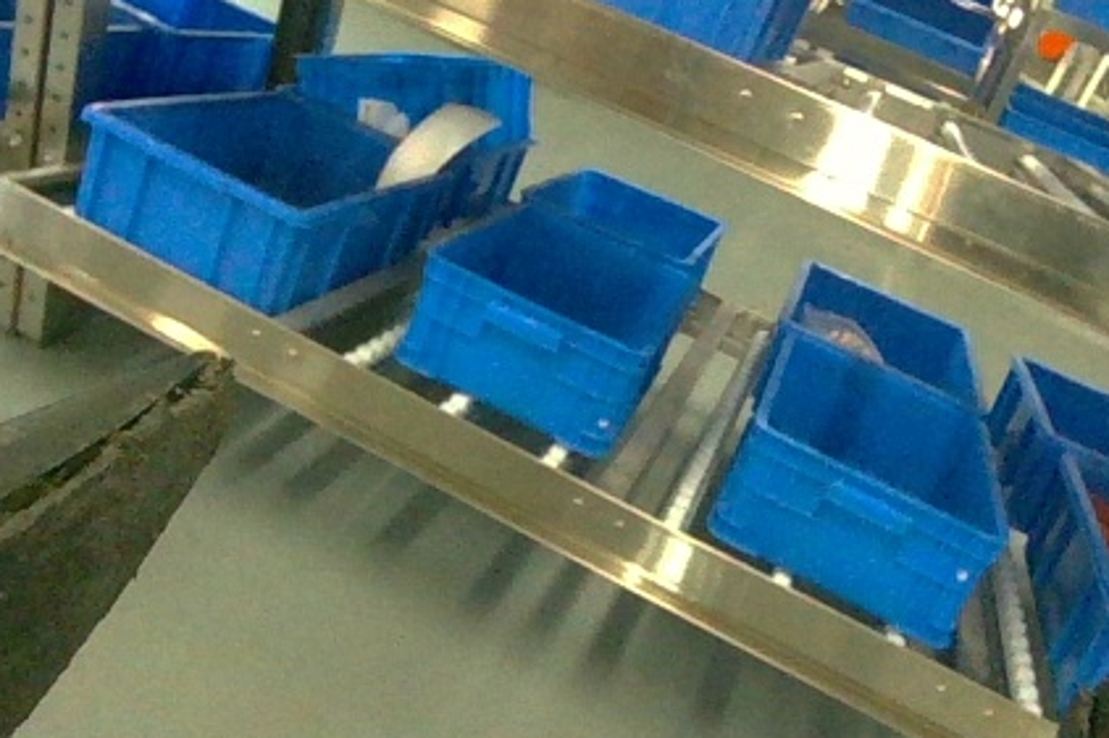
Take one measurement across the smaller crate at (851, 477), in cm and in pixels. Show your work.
Physical size ≈ 30.1 cm
Edges: (751, 426), (999, 552)
Size in the image = √((999 - 751)² + (552 - 426)²) = 278 px
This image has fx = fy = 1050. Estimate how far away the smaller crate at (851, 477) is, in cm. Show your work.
Depth = focal length × physical size / size in the image = 1050 × 30.1 / 278 = 113.7 cm
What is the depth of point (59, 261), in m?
1.368
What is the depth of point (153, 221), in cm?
132.7
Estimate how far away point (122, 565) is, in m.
0.091
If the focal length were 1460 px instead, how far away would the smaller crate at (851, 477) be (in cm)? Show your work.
Depth = focal length × physical size / size in the image = 1460 × 30.1 / 278 = 158.1 cm
